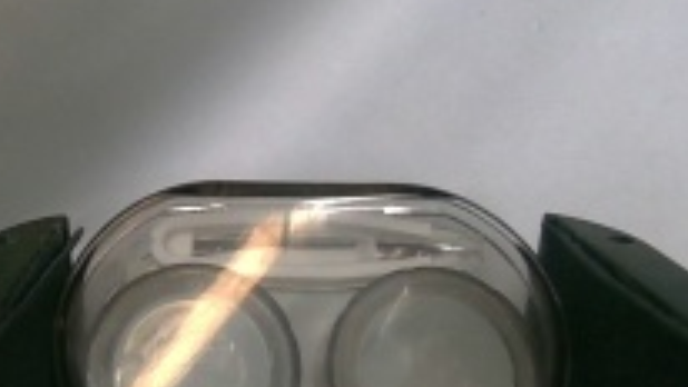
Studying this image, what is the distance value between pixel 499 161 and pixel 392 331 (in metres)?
0.053

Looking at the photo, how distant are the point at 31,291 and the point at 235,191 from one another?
25mm

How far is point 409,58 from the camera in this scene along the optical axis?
13.0 centimetres

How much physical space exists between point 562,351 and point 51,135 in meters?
0.082

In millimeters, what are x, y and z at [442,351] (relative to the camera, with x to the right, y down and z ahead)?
(10, 17, 79)

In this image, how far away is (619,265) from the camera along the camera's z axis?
83mm

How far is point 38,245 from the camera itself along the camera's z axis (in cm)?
8.0

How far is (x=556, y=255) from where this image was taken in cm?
9.2

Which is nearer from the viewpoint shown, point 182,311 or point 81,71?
point 182,311

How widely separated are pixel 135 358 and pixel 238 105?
0.058 meters

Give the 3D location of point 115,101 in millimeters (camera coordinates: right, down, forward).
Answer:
(-38, -15, 118)

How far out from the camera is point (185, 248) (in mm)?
80

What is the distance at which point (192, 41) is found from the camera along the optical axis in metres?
0.125

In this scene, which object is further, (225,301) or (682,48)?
(682,48)

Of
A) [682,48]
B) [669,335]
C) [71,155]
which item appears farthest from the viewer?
[682,48]

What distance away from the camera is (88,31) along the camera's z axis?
123 mm

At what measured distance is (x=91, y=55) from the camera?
12.1 cm

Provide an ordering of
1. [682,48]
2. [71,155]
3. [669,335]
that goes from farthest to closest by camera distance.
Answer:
[682,48] → [71,155] → [669,335]

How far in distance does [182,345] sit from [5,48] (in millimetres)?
73

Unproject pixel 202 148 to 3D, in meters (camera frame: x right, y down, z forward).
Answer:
(-0.023, -0.007, 0.117)

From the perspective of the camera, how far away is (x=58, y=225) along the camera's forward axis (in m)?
0.086

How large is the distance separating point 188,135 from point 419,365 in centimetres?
5.8

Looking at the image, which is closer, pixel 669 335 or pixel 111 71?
pixel 669 335
